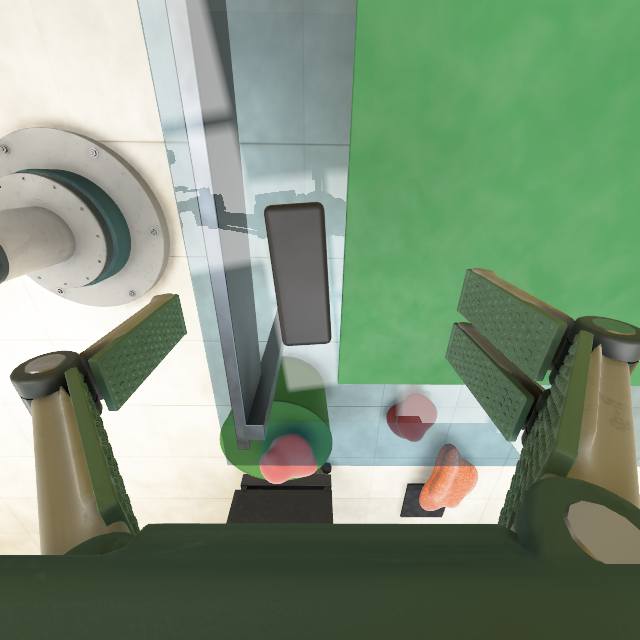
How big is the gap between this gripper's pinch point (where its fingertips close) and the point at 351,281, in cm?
15.2

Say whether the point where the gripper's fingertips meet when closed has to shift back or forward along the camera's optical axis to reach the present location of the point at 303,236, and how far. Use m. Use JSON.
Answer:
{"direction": "forward", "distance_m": 0.112}

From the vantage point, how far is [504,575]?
0.118ft

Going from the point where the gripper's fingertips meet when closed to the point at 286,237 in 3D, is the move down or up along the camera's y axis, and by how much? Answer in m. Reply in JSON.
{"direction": "up", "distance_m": 0.079}

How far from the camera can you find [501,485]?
1623 millimetres

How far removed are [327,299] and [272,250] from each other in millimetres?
79

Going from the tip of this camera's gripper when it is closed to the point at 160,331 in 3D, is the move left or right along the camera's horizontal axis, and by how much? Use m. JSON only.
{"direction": "left", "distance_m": 0.082}

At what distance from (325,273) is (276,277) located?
5.2cm

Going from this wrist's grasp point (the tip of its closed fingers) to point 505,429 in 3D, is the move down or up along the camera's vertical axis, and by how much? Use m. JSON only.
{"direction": "down", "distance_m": 0.053}

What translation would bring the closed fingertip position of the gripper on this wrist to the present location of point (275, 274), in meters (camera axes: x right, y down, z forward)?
(-0.047, -0.045, 0.131)

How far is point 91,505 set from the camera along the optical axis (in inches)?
2.49

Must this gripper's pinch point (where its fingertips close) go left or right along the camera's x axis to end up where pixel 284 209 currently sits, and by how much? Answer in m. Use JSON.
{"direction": "left", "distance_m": 0.034}

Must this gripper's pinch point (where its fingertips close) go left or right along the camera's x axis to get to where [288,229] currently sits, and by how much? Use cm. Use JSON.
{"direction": "left", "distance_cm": 3.1}

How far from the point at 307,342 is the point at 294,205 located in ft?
0.498

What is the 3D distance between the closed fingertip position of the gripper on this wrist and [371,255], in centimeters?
15.6

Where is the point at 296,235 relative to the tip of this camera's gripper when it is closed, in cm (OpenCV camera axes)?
(-2.3, -8.1, 11.2)

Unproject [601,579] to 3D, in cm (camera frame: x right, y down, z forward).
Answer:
(3.5, 3.2, 3.6)

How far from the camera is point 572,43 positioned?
0.757 ft

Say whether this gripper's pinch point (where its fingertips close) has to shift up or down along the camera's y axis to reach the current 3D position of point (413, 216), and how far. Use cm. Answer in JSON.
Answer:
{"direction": "up", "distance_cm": 10.0}

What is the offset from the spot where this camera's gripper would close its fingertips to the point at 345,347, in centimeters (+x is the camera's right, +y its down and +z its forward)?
(3.2, 3.7, 18.1)
